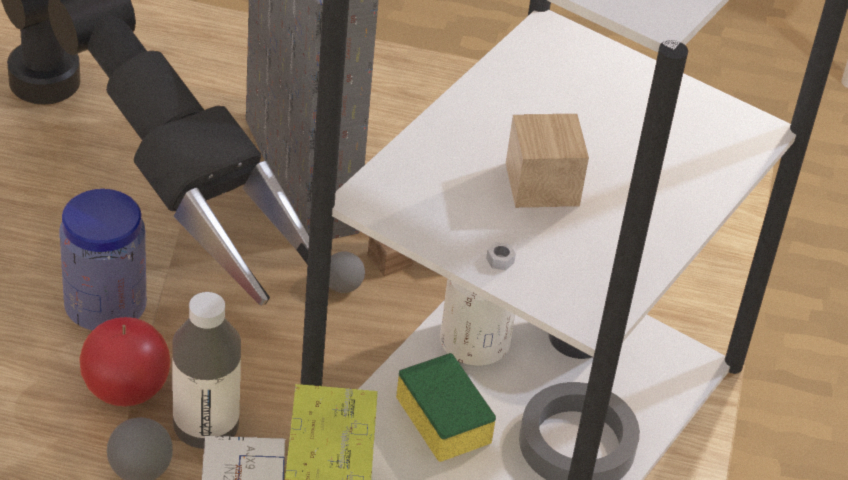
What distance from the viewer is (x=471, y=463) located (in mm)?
1769

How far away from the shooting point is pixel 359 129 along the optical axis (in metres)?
1.874

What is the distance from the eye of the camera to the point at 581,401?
71.34 inches

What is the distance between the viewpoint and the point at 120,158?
2.026 m

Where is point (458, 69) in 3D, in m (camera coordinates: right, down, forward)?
(0.038, -0.186, 2.171)

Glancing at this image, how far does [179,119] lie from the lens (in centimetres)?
179.4

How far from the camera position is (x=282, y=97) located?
1923 mm

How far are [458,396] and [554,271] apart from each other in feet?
0.901

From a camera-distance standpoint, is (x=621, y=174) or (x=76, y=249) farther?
(x=76, y=249)

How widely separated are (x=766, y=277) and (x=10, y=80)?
813mm

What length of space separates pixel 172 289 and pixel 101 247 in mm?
140

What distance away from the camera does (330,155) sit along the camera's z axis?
1.519 metres

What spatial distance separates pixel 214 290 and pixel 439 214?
1.321ft

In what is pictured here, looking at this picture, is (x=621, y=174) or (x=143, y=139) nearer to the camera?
(x=621, y=174)

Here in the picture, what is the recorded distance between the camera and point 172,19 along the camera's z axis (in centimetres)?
219.1

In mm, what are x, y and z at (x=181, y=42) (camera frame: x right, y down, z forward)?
(-263, -214, 2165)

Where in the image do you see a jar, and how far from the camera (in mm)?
(103, 257), 1783 mm

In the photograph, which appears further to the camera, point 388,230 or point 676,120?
point 676,120
